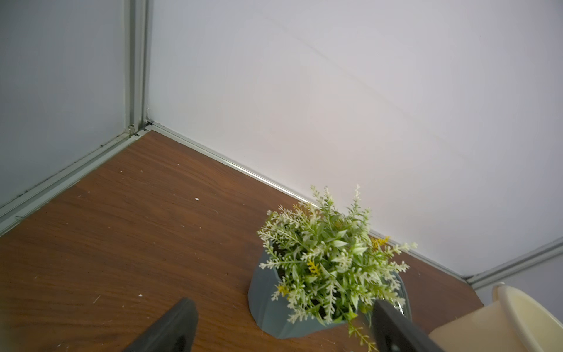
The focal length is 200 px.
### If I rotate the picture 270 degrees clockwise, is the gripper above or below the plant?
below

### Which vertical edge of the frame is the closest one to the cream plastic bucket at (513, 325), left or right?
right

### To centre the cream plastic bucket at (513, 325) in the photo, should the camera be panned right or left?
right

